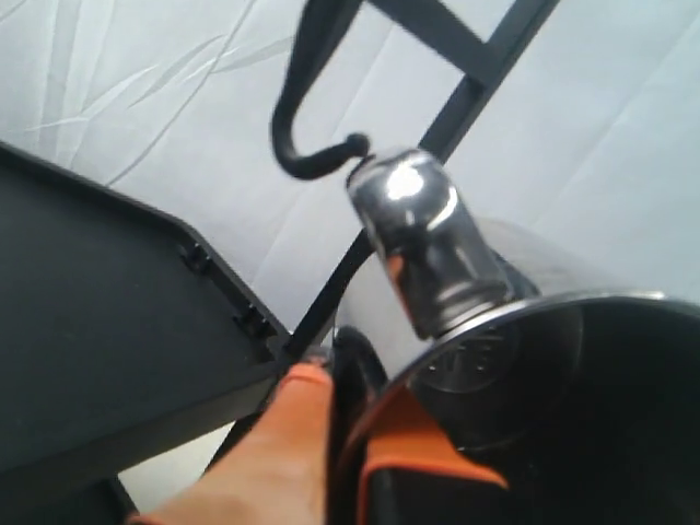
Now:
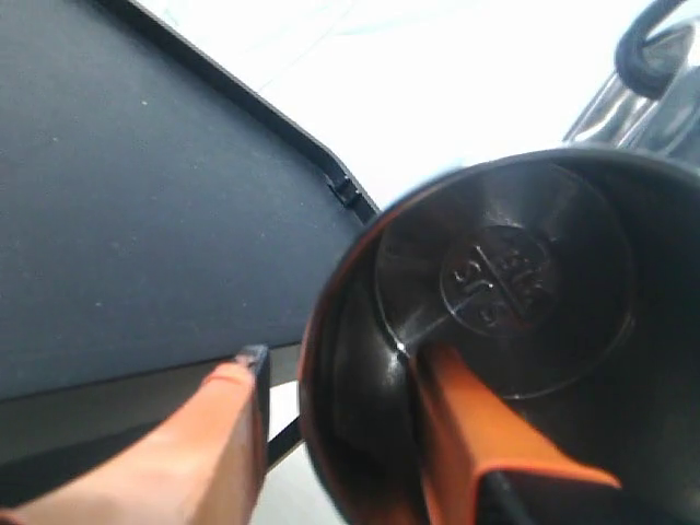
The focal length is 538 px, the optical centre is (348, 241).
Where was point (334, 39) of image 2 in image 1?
[220, 77]
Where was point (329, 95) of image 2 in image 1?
[229, 132]
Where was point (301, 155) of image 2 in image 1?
[127, 214]
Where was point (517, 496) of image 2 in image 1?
on the gripper
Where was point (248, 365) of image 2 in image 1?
on the gripper
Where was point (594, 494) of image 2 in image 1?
on the gripper
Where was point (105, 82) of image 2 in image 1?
out of view
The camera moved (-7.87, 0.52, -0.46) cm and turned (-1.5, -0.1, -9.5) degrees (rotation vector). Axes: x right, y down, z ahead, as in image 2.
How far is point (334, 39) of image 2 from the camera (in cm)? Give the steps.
In image 1: (220, 77)
Lens distortion: small
With the camera's turn undone = (220, 77) rotated by (1.5, 0.1, 9.5) degrees = (250, 43)
Disparity in x = 250 - 334 = -84 px
Pixels from centre = 250 - 348 = -98 px
Depth = (focal length * move right - pixels from centre * move ahead) / disparity = (538 * (-7.87) - (-98) * (-0.46)) / (-84) = (-4234.06 - 45.08) / (-84) = -4279.14 / (-84) = 50.9 cm
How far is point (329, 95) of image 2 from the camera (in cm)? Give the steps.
In image 1: (229, 132)
Lens distortion: small
With the camera's turn undone = (229, 132) rotated by (1.5, 0.1, 9.5) degrees = (250, 99)
Disparity in x = 250 - 329 = -79 px
Pixels from centre = 250 - 348 = -98 px
Depth = (focal length * move right - pixels from centre * move ahead) / disparity = (538 * (-7.87) - (-98) * (-0.46)) / (-79) = (-4234.06 - 45.08) / (-79) = -4279.14 / (-79) = 54.2 cm
